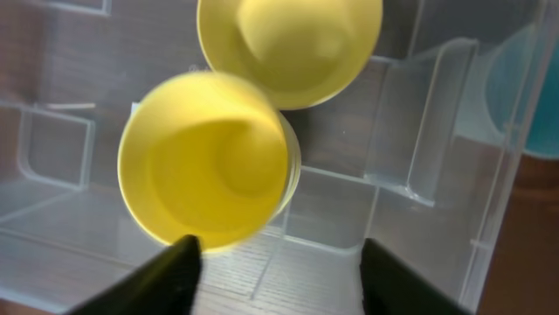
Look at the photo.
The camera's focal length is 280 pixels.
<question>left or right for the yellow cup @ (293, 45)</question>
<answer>right</answer>
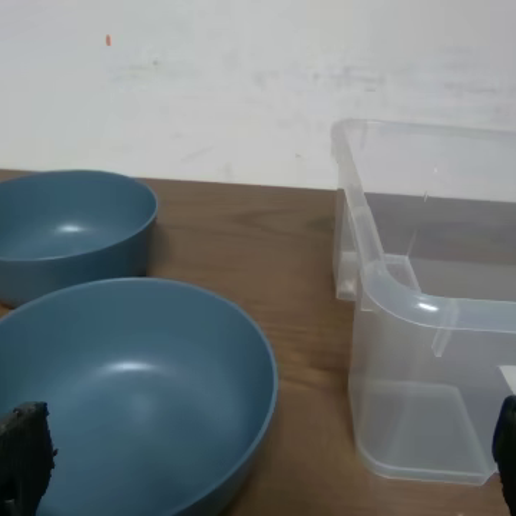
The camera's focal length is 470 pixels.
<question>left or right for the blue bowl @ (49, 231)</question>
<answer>left</answer>
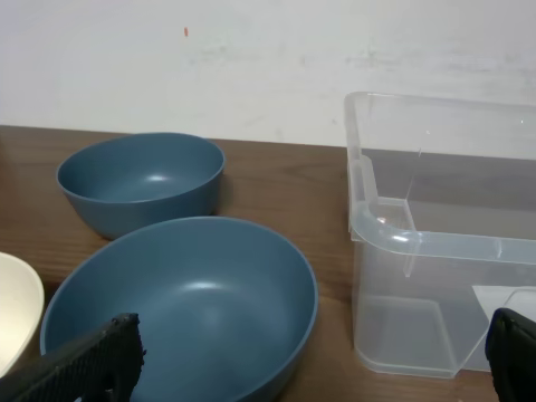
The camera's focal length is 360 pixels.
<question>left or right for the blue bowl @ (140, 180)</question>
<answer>left</answer>
